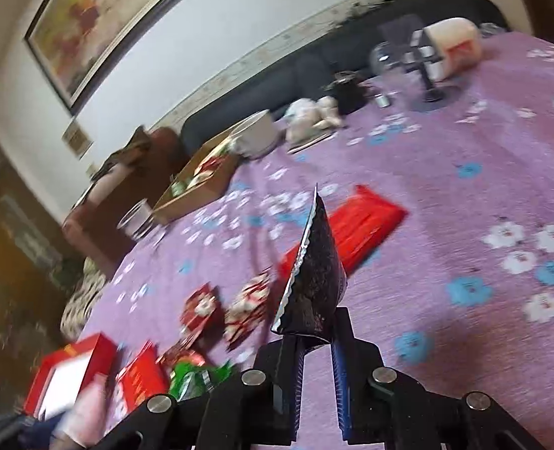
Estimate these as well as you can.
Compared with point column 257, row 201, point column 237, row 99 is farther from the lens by 1163 mm.
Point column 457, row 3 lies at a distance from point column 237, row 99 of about 1236 mm.
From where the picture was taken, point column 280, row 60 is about 1485 mm away.
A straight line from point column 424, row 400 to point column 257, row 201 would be 359 mm long.
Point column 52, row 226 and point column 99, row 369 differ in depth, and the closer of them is point column 99, row 369.
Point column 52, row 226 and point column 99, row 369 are 3456 mm apart.
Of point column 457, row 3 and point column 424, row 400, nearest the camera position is point column 424, row 400.
